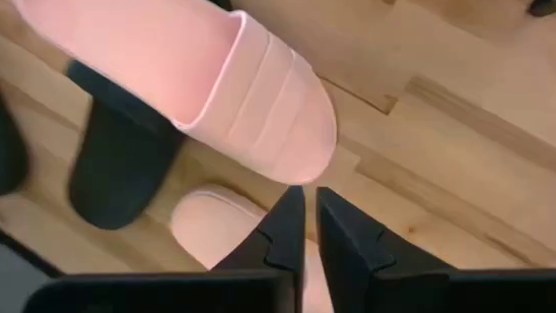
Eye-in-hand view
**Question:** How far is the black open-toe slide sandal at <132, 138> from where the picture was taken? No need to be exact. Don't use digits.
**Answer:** Thirteen inches

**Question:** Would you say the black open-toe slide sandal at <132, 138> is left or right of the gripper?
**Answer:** Left

